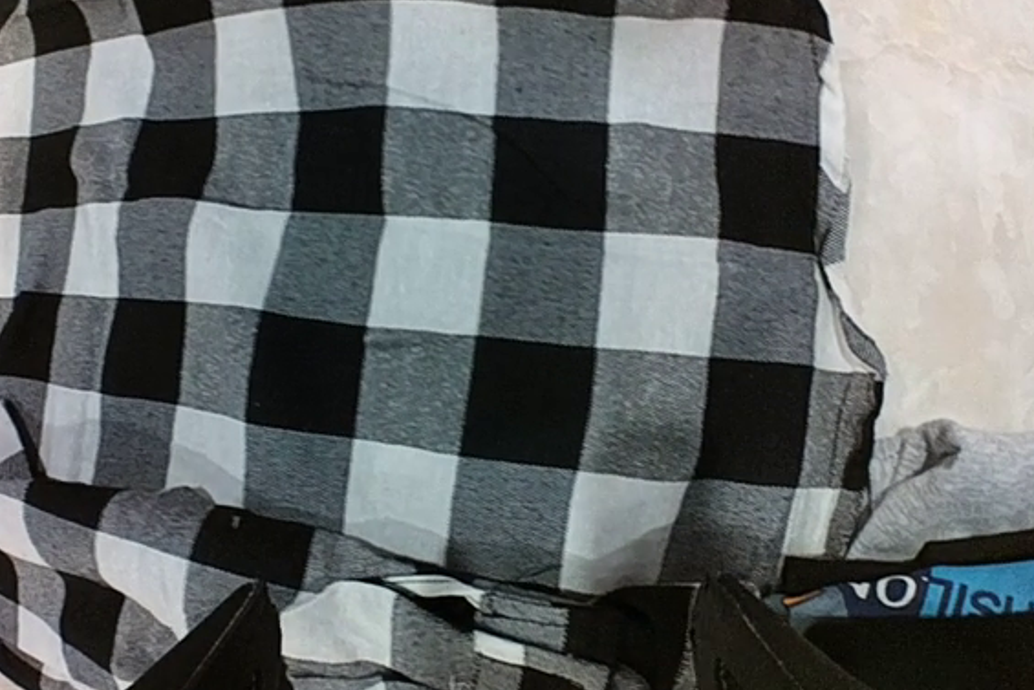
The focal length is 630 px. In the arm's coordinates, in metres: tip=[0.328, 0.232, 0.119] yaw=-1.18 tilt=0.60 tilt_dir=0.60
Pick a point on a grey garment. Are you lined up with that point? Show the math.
Grey garment: at (948, 482)
Going straight down, the gripper lands at: (529, 510)
Gap right in the image ≈ 0.129 m
Gap up in the image ≈ 0.004 m
Image right, in the arm's axes = (cos(yaw), sin(yaw)) = (cos(-1.18), sin(-1.18)) = (0.381, -0.925)
Image up, in the arm's axes = (-sin(yaw), cos(yaw)) = (0.925, 0.381)
Move = gap right * image right + gap up * image up = 0.129 * (0.381, -0.925) + 0.004 * (0.925, 0.381) = (0.053, -0.118) m
New position = tip + move = (0.328, 0.232) + (0.053, -0.118) = (0.381, 0.114) m
Length of the move = sqrt(0.053^2 + (-0.118)^2) = 0.129 m
Lined up (within 0.02 m)? 0.129 >= 0.02, so no
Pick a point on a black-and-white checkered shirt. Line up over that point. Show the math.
Black-and-white checkered shirt: at (421, 253)
Going straight down, the gripper lands at: (529, 510)
Gap right in the image ≈ -0.035 m
Gap up in the image ≈ 0.086 m
Image right, in the arm's axes = (cos(yaw), sin(yaw)) = (cos(-1.18), sin(-1.18)) = (0.381, -0.925)
Image up, in the arm's axes = (-sin(yaw), cos(yaw)) = (0.925, 0.381)
Move = gap right * image right + gap up * image up = -0.035 * (0.381, -0.925) + 0.086 * (0.925, 0.381) = (0.066, 0.065) m
New position = tip + move = (0.328, 0.232) + (0.066, 0.065) = (0.394, 0.297) m
Length of the move = sqrt(0.066^2 + 0.065^2) = 0.093 m
Lined up to begin with (within 0.02 m)? 0.093 >= 0.02, so no
